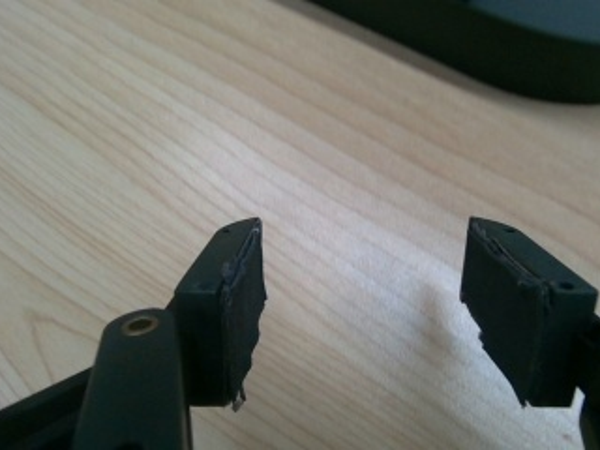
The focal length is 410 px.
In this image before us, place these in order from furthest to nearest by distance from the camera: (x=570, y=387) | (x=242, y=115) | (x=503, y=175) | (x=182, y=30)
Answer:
(x=182, y=30) > (x=242, y=115) > (x=503, y=175) > (x=570, y=387)

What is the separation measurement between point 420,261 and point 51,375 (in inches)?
4.84

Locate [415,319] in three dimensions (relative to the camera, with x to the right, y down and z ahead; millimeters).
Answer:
(36, 30, 125)

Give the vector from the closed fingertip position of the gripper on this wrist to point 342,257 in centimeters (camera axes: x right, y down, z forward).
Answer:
(-0.3, 0.2, 2.4)

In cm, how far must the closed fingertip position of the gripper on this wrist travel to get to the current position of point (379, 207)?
3.5

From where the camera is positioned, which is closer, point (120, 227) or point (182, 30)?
point (120, 227)

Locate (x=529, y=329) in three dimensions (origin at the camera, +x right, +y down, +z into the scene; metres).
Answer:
(0.041, 0.019, 0.070)

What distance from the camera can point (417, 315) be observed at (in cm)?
12.5

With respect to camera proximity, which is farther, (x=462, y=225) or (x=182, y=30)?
(x=182, y=30)

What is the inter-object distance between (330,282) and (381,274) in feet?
0.055

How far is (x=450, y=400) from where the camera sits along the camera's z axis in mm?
115

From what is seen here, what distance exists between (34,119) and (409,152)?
0.153m

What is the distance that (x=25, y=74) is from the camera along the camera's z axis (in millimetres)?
185

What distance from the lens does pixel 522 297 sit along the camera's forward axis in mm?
71

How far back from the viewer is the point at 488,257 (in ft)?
0.272

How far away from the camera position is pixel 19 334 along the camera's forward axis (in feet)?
0.457

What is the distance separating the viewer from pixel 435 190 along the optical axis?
0.463 ft

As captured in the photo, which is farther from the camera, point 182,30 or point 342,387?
point 182,30

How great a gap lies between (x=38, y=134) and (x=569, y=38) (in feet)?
0.652

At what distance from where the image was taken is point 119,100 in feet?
0.568

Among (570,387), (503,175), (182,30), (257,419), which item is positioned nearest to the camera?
(570,387)

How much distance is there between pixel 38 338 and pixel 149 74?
110 mm

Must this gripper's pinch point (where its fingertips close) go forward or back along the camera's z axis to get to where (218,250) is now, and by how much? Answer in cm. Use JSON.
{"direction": "back", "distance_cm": 2.6}

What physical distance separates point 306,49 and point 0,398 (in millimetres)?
165

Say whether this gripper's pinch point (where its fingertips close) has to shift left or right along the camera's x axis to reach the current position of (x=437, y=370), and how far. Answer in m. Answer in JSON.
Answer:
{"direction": "right", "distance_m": 0.024}

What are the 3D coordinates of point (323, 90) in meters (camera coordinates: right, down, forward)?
(0.010, -0.054, 0.163)

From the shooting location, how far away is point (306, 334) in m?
0.127
